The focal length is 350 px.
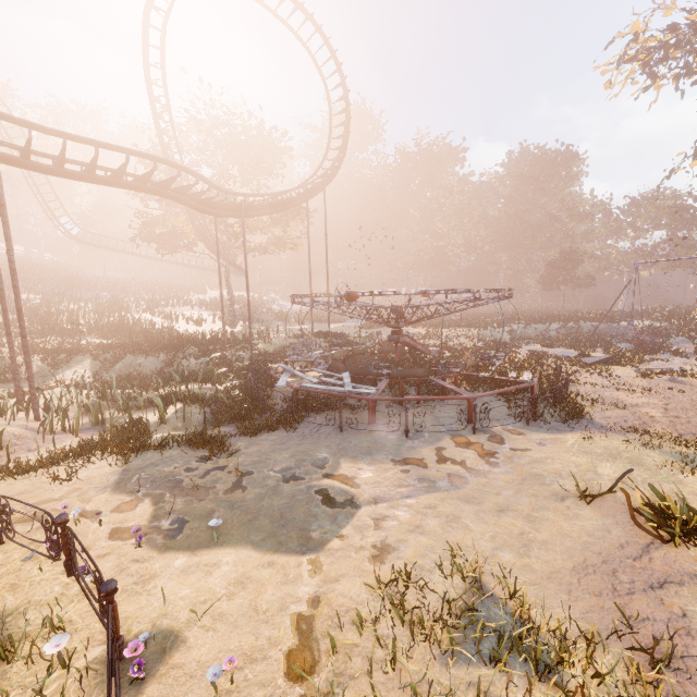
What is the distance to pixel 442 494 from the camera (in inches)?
279

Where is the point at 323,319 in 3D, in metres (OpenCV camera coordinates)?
(-3.20, -3.77, 45.47)

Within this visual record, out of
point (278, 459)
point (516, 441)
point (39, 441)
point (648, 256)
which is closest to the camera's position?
point (278, 459)

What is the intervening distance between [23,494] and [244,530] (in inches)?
212

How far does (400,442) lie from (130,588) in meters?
6.72

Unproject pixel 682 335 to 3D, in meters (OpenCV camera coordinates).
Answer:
(26.28, -0.99, 27.44)

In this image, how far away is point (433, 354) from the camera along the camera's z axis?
2020cm

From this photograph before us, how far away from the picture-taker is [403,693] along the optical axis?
3570mm

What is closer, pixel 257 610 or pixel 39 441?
pixel 257 610

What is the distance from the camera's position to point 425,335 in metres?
29.8

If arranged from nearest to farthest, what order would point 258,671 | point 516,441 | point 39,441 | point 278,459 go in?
point 258,671 < point 278,459 < point 516,441 < point 39,441

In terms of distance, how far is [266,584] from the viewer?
16.5ft

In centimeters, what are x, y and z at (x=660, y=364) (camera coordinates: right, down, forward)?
(1742, 88, 1945)

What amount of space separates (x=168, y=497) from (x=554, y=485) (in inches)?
319

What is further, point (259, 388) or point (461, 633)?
point (259, 388)

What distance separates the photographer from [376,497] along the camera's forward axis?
7.13m

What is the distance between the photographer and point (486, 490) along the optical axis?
7246 millimetres

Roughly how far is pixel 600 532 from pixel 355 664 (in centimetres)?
458

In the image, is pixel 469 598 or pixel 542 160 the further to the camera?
pixel 542 160

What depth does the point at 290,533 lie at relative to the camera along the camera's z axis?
20.0 ft

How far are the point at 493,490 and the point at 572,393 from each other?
722 cm

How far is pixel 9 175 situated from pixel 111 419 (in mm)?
63469

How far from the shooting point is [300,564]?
5.38 metres
